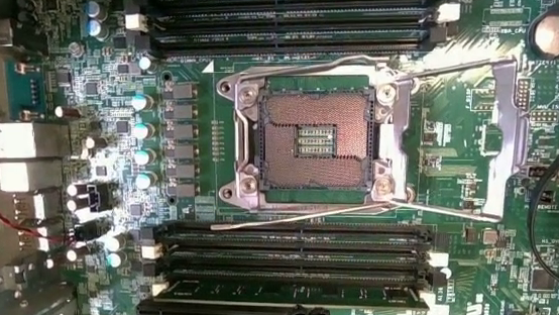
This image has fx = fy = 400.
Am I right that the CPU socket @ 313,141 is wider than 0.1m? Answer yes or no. No.
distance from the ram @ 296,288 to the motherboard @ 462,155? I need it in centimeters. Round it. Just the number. 11
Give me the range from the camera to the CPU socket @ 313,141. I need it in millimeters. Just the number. 206
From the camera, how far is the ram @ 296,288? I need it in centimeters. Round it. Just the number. 22
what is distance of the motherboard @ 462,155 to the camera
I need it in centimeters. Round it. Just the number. 20
